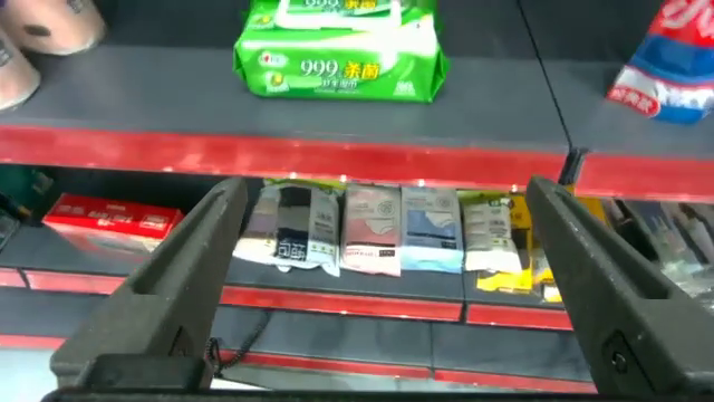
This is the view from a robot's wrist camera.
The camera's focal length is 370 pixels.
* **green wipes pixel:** (x=339, y=50)
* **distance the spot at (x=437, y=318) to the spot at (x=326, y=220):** 29.4 cm
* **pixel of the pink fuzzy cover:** not in the image
